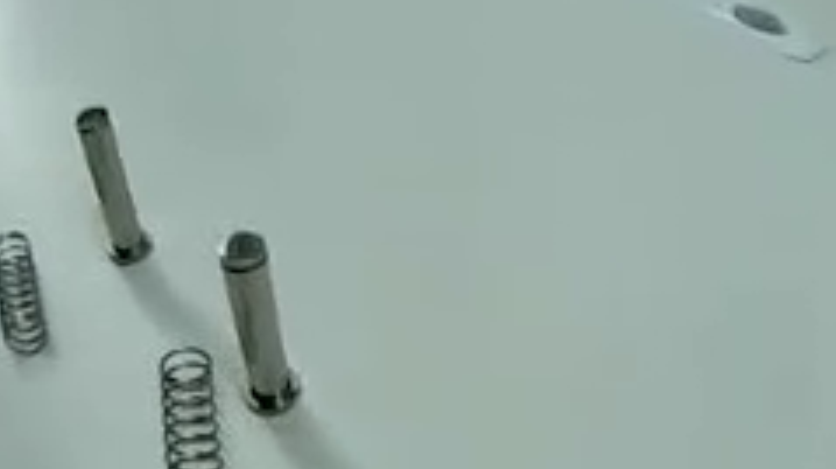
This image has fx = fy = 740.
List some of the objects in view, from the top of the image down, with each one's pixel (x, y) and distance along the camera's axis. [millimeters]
1. metal pin: [127, 239], 246 mm
2. metal pin: [271, 386], 202 mm

